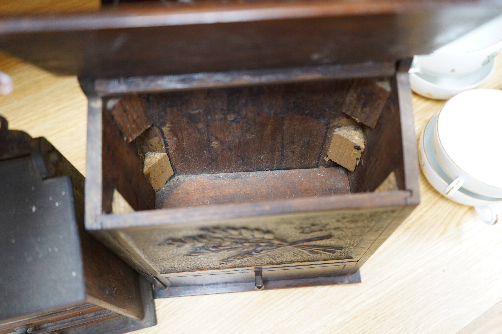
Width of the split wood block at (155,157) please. ~22 mm
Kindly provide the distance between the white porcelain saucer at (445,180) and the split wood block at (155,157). ~275 mm
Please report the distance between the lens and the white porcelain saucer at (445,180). ~505 mm
